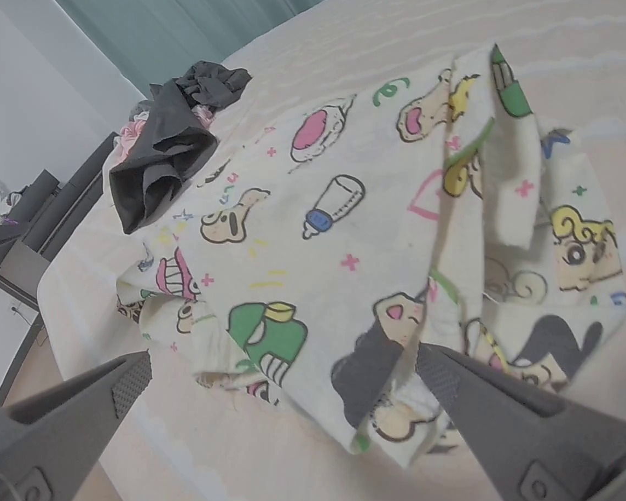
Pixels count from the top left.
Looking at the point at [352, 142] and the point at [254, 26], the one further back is the point at [254, 26].
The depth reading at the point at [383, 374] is 10 centimeters.
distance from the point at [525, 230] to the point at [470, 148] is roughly 4 centimeters
